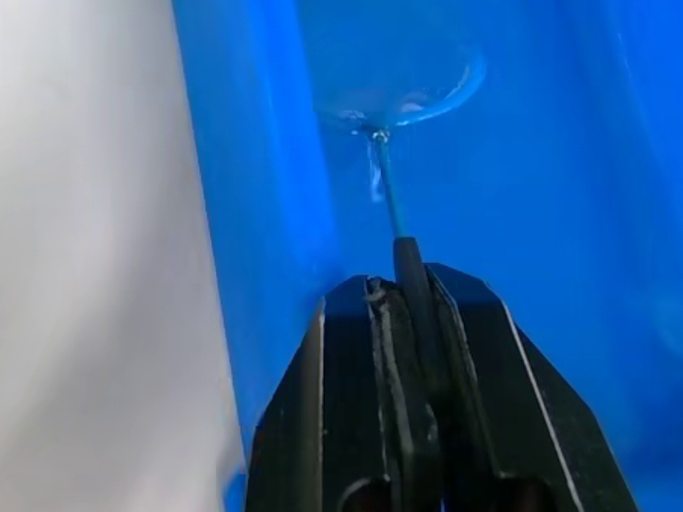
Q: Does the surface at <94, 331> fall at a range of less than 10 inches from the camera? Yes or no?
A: Yes.
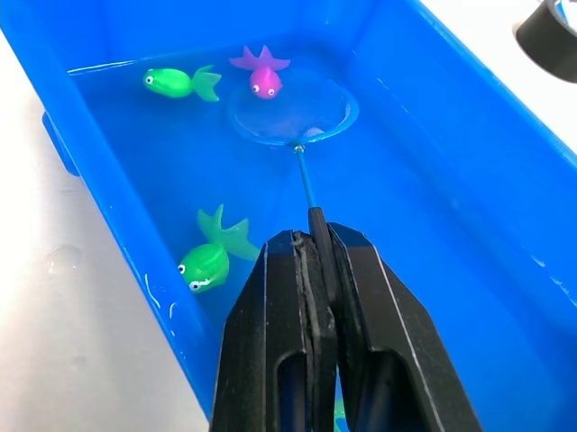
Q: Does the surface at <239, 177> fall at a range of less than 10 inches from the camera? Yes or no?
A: Yes.
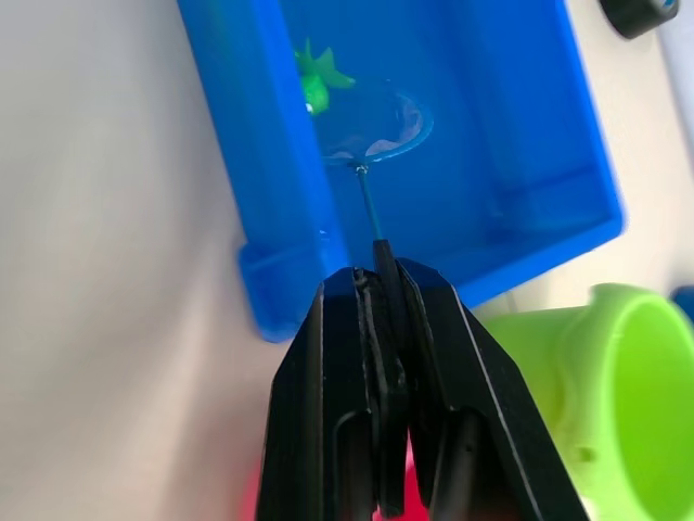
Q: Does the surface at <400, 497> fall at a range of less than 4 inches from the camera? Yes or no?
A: Yes.
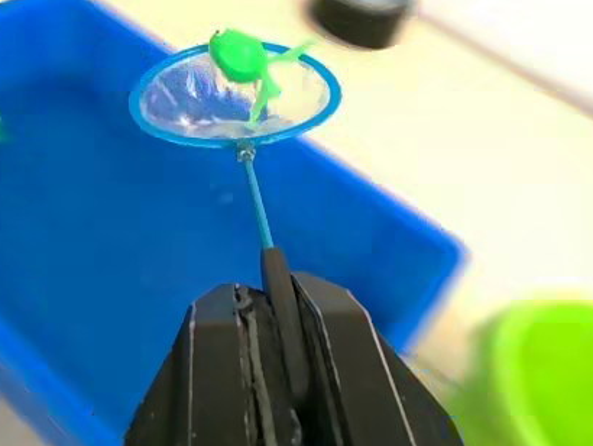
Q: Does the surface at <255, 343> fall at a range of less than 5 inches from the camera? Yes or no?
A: Yes.
